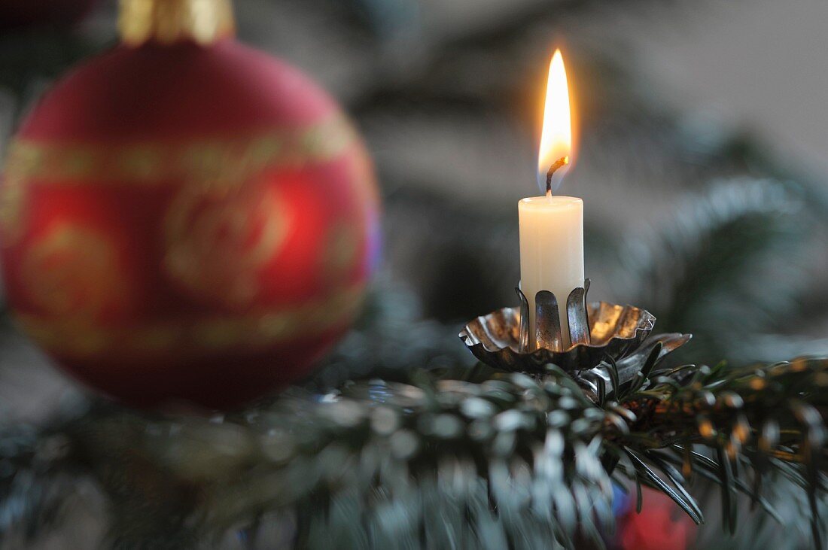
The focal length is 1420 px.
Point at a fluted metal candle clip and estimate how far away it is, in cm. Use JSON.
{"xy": [547, 334], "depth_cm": 26.6}
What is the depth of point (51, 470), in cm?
31.9
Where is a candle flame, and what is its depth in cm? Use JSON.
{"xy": [555, 124], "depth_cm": 29.7}
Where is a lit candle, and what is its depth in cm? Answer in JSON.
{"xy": [552, 211], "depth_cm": 27.6}
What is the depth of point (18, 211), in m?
0.301
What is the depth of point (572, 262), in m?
0.276
